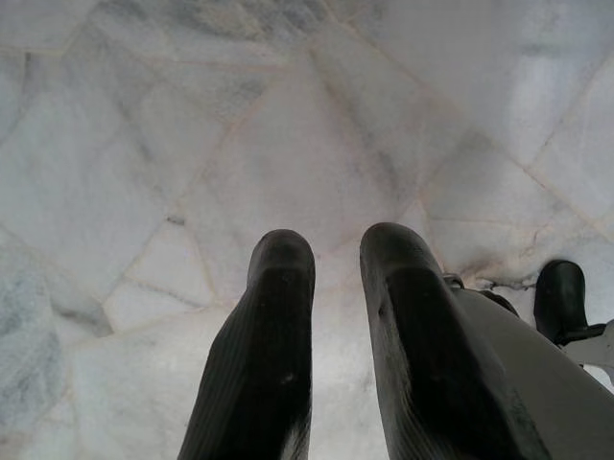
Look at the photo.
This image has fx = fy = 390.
### Estimate how far from the lens the surface at (261, 258) is. Roughly is fine.
9 centimeters

### Checking: how far is the surface at (80, 235) from my camera right now? Roughly is fine.
69 centimeters

### How far off is the surface at (82, 145) from the surface at (455, 221)? Roughly is fine.
65 centimeters

### What's the camera depth reading for the surface at (134, 421)? Roughly is fine.
71 centimeters

### Guess how far the surface at (69, 428) is from the lens. Roughly is fine.
72 centimeters

### how far is it the surface at (171, 390) to the surface at (80, 235)
Roughly is fine.
32 centimeters

### Distance of the surface at (171, 390) from the lens? Roughly is fine.
70 centimeters

